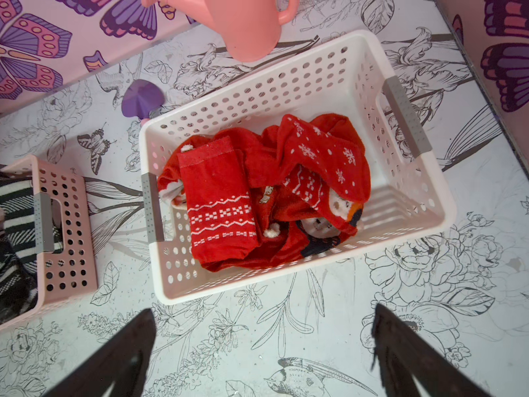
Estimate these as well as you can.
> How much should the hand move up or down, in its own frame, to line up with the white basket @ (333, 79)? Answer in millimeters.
That's 84mm up, gripper frame.
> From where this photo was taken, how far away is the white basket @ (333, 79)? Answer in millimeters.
That's 294mm.
